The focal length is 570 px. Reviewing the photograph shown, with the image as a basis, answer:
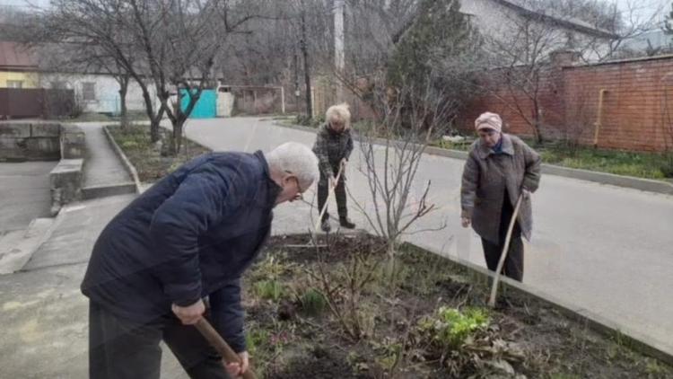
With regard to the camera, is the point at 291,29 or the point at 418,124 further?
the point at 291,29

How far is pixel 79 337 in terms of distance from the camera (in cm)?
384

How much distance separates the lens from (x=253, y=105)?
39562 millimetres

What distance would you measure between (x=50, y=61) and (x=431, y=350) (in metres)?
21.9

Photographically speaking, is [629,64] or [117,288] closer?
[117,288]

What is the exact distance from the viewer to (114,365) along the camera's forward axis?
2133mm

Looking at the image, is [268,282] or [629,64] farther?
[629,64]

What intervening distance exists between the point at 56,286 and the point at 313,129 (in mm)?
17871

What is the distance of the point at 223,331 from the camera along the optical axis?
8.10 ft

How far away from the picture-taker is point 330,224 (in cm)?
698

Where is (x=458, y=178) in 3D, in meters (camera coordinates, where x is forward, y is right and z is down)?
(11.02, 2.37, -0.22)

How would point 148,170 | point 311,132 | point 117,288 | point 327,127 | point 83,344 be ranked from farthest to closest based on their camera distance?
point 311,132 → point 148,170 → point 327,127 → point 83,344 → point 117,288

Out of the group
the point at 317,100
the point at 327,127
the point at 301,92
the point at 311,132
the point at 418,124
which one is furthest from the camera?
the point at 301,92

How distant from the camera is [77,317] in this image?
421 cm

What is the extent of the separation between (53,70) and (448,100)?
15.3 m

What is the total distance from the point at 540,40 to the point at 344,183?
31.8 ft

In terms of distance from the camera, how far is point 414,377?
2.94 meters

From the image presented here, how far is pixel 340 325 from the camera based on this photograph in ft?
11.4

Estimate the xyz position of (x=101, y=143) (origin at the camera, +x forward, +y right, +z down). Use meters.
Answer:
(19.16, -7.90, -1.56)

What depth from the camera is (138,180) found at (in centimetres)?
1040

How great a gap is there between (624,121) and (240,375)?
1178 centimetres

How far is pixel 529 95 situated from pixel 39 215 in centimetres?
1103

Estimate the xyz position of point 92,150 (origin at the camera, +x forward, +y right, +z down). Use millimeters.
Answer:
(16781, -7189, -1152)
